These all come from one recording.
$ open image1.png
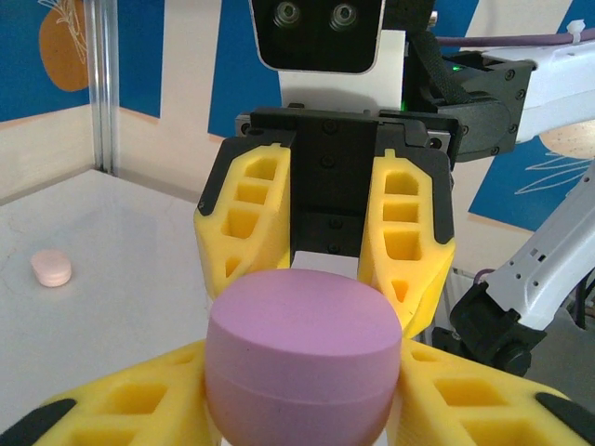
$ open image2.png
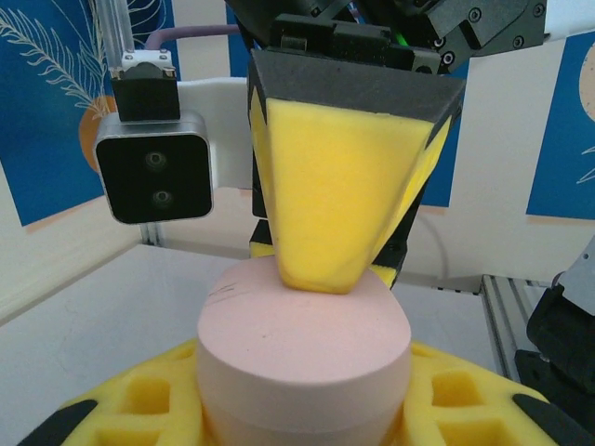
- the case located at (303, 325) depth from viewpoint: 63 mm.
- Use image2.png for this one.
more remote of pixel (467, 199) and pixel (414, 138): Pixel (467, 199).
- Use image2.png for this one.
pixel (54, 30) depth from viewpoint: 612 mm.
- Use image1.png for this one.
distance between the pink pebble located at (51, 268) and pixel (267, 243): 482 mm.
